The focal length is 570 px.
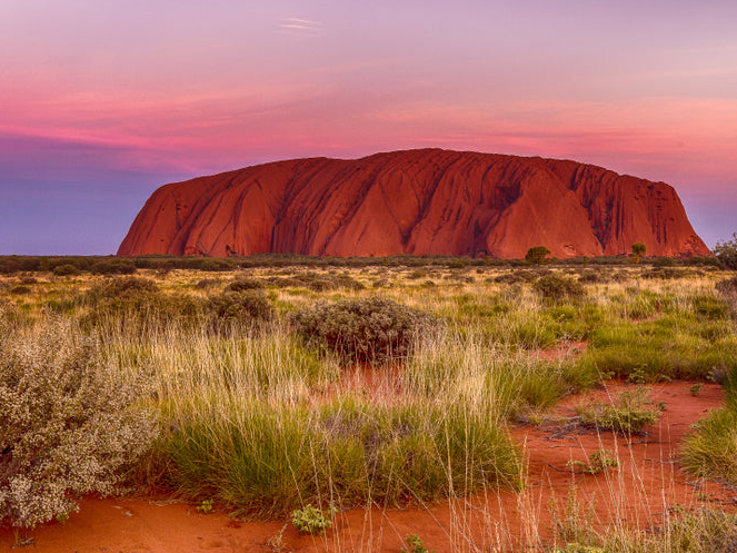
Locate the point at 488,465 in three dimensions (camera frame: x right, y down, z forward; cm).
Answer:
(95, 150, 465)

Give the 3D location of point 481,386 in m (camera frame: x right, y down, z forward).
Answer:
(1.06, 1.03, 5.47)

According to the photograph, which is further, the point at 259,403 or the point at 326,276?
the point at 326,276

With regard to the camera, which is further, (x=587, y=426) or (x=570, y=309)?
(x=570, y=309)

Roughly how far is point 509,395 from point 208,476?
147 inches

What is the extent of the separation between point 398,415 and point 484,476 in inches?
39.8

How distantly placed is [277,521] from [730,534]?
2.72 meters

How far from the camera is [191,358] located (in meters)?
7.17

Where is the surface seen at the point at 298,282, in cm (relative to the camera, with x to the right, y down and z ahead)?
(-355, 29, 2868)

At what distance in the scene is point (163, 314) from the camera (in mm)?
11230

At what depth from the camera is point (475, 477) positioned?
4.48m

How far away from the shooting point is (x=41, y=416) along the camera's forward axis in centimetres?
343

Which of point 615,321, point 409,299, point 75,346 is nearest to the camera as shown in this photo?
point 75,346

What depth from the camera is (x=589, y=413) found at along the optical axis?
6336 mm

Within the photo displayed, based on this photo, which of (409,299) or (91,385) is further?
(409,299)

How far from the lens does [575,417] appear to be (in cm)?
640

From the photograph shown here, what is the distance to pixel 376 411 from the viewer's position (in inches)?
212

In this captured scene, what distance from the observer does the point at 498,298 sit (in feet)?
57.1

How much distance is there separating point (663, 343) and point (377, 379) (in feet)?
17.1

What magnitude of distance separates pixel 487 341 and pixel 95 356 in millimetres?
7741

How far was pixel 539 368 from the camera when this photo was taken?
26.4ft

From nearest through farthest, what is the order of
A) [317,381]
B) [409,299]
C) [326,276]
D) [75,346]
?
[75,346], [317,381], [409,299], [326,276]

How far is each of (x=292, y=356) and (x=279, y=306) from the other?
765cm
